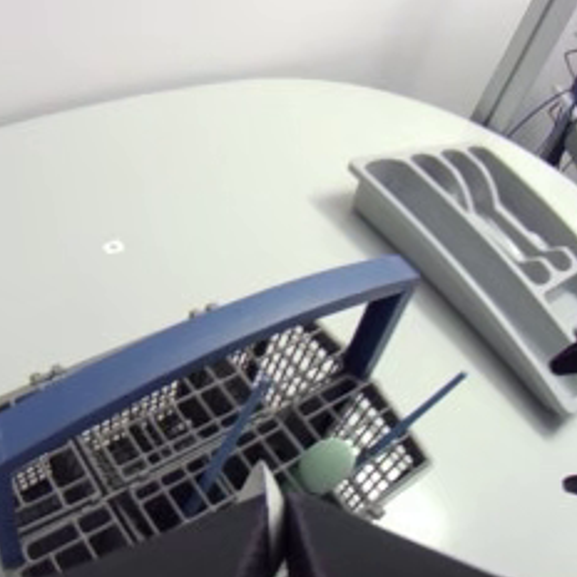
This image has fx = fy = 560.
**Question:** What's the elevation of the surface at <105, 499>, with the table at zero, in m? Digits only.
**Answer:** 0.122

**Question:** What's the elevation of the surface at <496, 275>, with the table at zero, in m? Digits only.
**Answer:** 0.029

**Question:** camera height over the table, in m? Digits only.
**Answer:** 0.367

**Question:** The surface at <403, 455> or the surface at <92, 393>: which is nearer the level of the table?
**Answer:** surface at <403, 455>

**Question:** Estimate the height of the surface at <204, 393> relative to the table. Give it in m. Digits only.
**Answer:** 0.119

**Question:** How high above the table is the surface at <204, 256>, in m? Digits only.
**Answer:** 0.000

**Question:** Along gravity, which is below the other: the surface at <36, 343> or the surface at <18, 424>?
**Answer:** surface at <36, 343>

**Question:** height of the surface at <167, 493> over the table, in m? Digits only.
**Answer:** 0.121

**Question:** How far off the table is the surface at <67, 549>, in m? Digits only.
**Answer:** 0.121

